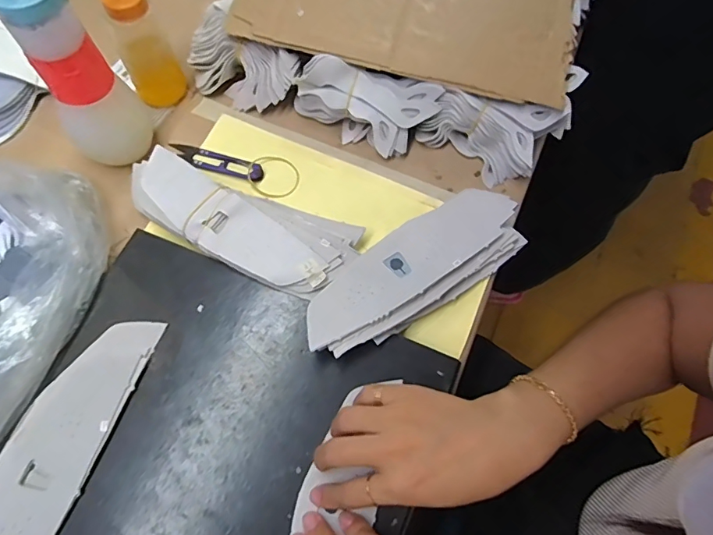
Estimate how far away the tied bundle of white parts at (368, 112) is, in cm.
47.0
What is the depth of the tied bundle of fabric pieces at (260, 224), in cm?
43.2
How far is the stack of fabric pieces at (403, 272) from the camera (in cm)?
42.0
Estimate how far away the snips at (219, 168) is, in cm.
47.3
